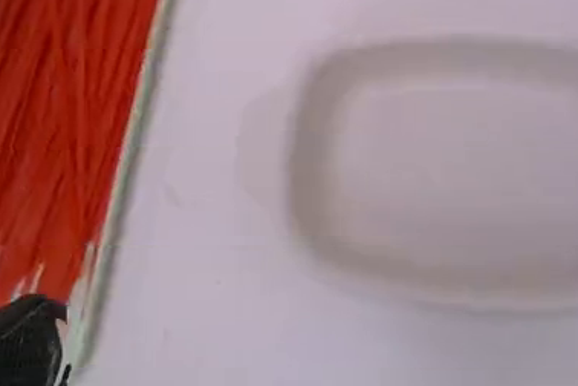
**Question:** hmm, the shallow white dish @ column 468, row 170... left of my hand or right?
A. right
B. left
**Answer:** A

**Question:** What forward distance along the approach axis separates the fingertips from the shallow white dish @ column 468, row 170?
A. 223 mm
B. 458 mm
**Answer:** A

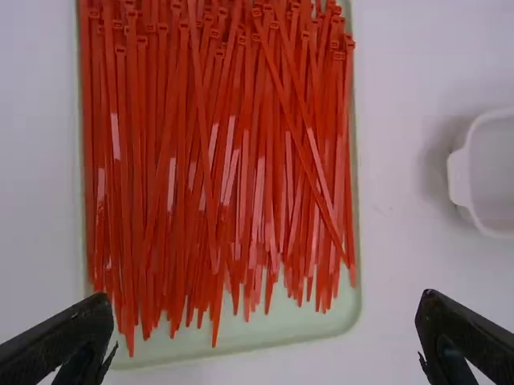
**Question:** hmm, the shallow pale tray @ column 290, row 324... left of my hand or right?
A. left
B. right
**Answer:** B

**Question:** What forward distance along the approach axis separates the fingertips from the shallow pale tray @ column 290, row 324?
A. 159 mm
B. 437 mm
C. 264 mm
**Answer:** A

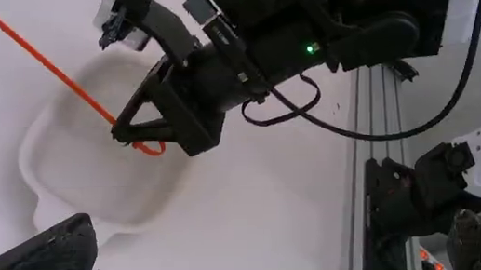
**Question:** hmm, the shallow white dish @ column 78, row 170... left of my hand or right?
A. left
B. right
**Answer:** A

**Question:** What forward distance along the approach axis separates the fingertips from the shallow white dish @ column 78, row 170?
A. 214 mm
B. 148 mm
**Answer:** A

